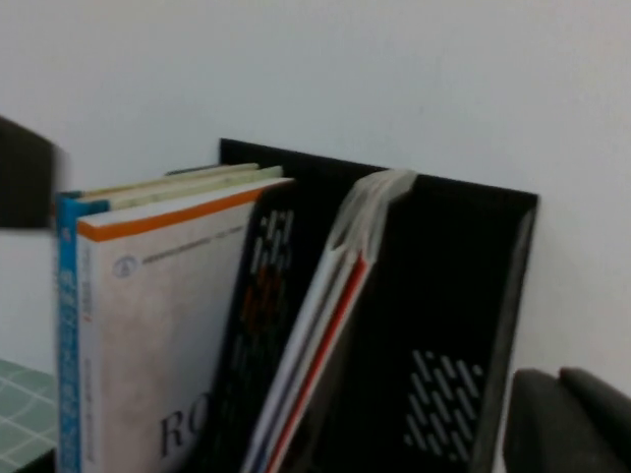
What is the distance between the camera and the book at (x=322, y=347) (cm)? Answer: 31.1
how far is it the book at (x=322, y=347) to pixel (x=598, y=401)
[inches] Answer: 8.6
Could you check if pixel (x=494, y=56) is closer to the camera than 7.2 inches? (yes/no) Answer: No
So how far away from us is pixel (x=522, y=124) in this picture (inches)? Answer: 17.5
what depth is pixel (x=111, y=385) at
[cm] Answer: 32.7
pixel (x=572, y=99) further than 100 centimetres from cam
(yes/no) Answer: No
